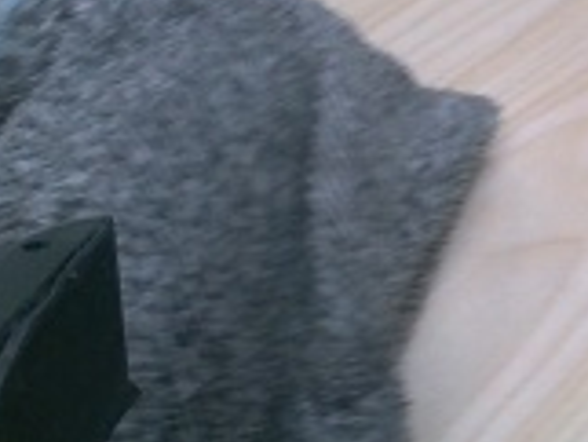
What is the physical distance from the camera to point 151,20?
0.583 ft

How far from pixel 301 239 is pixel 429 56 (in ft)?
0.247

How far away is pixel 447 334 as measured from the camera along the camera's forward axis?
17.9cm

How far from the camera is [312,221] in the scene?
17.4cm

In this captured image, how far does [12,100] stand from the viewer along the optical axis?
0.173 meters

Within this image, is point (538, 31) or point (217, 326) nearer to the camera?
point (217, 326)

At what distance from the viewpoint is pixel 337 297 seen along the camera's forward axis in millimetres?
170

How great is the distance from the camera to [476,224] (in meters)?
0.192

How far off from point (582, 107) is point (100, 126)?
12.6 centimetres

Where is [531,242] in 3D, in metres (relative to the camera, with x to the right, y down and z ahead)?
(0.058, 0.005, 0.190)

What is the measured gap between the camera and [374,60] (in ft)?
0.640

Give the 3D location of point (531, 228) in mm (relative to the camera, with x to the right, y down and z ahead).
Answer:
(59, 2, 192)

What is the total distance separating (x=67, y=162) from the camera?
0.161 metres

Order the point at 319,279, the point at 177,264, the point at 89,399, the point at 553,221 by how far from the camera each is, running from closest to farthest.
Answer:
the point at 89,399 < the point at 177,264 < the point at 319,279 < the point at 553,221

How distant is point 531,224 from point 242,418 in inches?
3.50

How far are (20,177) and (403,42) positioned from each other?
11.0cm

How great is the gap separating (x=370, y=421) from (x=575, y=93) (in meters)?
0.110

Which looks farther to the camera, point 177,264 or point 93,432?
point 177,264

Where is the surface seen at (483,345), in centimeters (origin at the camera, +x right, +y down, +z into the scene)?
(4.3, 2.8, 17.8)

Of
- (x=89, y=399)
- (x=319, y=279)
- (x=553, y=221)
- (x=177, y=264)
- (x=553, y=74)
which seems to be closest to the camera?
(x=89, y=399)

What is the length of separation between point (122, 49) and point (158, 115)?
19 mm

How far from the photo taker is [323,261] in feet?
0.564
